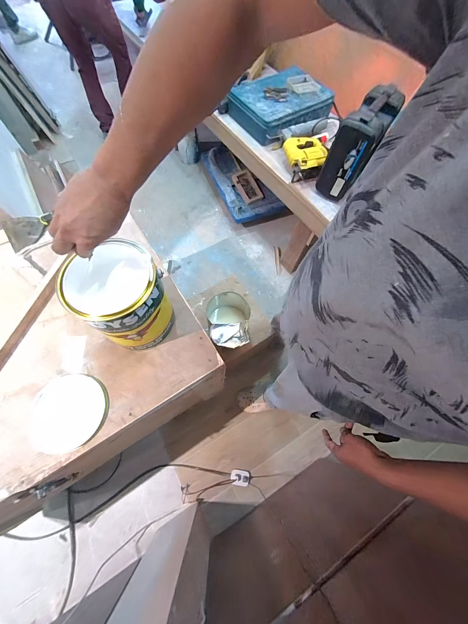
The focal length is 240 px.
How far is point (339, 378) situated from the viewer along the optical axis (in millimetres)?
333

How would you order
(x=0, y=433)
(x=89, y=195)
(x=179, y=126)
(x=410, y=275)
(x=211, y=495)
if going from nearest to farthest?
(x=410, y=275) < (x=179, y=126) < (x=89, y=195) < (x=0, y=433) < (x=211, y=495)

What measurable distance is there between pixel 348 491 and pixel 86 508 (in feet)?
3.513

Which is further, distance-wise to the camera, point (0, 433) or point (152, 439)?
point (152, 439)

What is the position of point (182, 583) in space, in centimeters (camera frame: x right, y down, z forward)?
(-12.4, 65.3, 57.6)

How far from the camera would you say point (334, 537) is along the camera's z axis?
25.45 inches

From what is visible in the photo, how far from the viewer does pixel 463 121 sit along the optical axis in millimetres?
141

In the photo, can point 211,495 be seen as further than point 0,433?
Yes

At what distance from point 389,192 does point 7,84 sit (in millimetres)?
2728

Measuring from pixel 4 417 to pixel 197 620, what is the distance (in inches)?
24.15

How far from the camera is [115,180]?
0.992 ft

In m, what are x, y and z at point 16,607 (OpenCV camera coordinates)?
(-0.810, 1.103, 0.892)

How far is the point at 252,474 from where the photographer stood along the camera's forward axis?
1.112 metres

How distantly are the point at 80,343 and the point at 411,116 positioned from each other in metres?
0.672

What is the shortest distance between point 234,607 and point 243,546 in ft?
0.567

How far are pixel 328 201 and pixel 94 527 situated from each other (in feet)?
5.558

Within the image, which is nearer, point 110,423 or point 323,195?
point 110,423

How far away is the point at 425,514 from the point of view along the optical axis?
51.4 cm

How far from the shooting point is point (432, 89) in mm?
171

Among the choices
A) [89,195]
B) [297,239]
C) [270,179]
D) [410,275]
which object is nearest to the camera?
[410,275]

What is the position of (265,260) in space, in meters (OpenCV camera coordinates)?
(0.212, -0.348, 1.613)

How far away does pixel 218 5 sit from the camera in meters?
0.198

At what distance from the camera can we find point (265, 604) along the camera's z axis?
1.839 ft
